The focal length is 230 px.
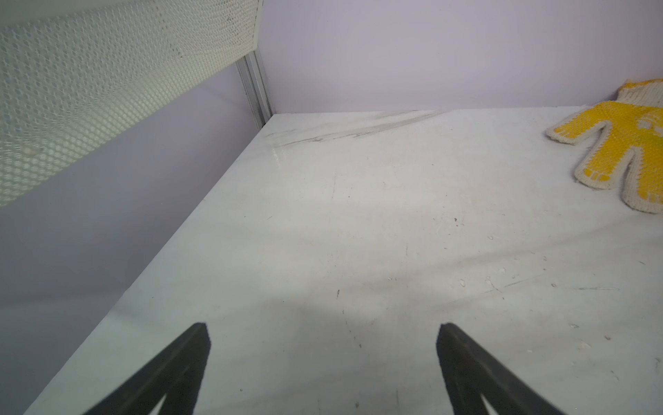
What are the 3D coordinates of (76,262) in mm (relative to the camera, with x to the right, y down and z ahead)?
(-240, 53, 222)

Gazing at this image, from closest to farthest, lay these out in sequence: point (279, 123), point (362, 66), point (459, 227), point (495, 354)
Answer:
point (495, 354) → point (459, 227) → point (362, 66) → point (279, 123)

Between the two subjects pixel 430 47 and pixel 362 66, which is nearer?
pixel 430 47

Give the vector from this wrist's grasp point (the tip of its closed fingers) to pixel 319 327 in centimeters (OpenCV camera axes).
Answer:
(-0.6, 3.6, 7.9)

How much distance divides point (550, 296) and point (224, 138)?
0.430 meters

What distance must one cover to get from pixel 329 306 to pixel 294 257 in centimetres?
5.7

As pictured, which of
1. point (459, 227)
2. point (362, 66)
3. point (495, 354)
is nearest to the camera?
point (495, 354)

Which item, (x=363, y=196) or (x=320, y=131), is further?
(x=320, y=131)

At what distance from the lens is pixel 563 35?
0.300 metres

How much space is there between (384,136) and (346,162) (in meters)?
0.077

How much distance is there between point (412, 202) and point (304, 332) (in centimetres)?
15.7

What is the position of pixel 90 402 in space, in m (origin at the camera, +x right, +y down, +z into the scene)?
(-0.168, 0.131, 0.164)

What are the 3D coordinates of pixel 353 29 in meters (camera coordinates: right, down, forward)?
(0.040, -0.251, 0.356)

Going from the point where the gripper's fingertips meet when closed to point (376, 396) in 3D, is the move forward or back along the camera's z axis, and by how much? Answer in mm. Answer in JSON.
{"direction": "forward", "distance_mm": 46}

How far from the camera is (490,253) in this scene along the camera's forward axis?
19.3 cm

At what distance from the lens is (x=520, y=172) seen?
25.0 centimetres

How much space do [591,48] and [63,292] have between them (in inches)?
25.60

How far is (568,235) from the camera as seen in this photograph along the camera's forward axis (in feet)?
0.633

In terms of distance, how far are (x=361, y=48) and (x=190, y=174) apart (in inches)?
12.44

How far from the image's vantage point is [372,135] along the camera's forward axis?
351 mm

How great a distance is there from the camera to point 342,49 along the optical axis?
37.8 centimetres

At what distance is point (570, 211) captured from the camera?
20.8cm

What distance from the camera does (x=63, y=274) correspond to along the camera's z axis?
0.702 ft

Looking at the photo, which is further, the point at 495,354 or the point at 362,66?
the point at 362,66

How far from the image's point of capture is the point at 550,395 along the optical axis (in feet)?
0.427

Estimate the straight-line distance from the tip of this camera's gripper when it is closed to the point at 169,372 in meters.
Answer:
0.054

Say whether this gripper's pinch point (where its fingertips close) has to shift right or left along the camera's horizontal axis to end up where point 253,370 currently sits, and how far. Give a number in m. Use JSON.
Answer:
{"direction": "left", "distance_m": 0.051}
